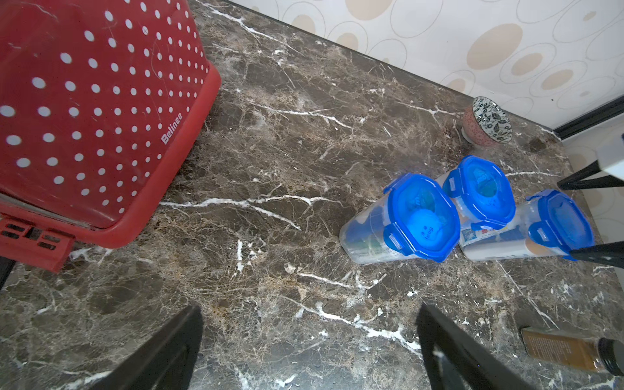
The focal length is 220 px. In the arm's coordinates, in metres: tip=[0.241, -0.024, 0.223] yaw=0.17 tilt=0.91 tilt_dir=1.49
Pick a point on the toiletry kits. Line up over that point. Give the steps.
Toiletry kits: at (366, 236)
Going straight down, the gripper lands at: (260, 302)
Error right in the picture ~ 0.116 m
Error up in the picture ~ 0.069 m
Picture right, in the arm's axes = (cos(yaw), sin(yaw)) = (cos(0.17), sin(0.17)) = (0.986, 0.169)
Picture up, in the arm's axes = (-sin(yaw), cos(yaw)) = (-0.169, 0.986)
Move = error right * picture right + error up * picture up = 0.116 * (0.986, 0.169) + 0.069 * (-0.169, 0.986) = (0.103, 0.088) m
New position = tip + move = (0.241, -0.024) + (0.103, 0.088) = (0.344, 0.064) m
Distance to move = sqrt(0.103**2 + 0.088**2) = 0.135 m
Lined up to begin with (within 0.02 m)? 0.135 >= 0.02, so no
